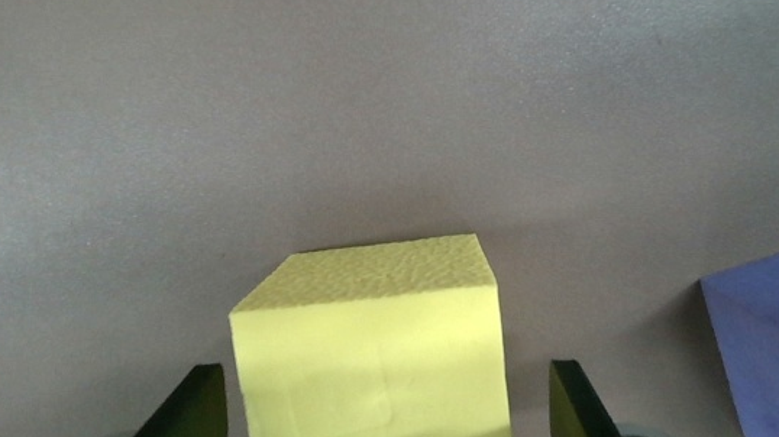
Question: What's the depth of the yellow block at pixel (x=375, y=376) in this frame? [millimetres] Tell me briefly.
Answer: Looks like 121 mm.

